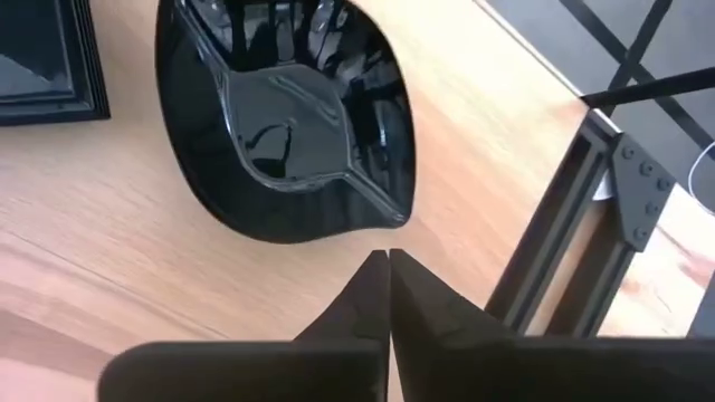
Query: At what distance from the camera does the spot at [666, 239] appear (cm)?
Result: Its depth is about 27.5 cm.
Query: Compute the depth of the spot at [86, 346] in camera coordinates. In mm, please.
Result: Roughly 175 mm.
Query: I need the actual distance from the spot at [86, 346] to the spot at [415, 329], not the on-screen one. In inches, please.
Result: Roughly 7.1 in in a straight line.
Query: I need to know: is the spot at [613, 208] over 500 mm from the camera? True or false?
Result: False
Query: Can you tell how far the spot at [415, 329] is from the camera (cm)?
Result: Estimated at 7.4 cm.
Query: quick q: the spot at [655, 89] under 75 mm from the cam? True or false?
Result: False
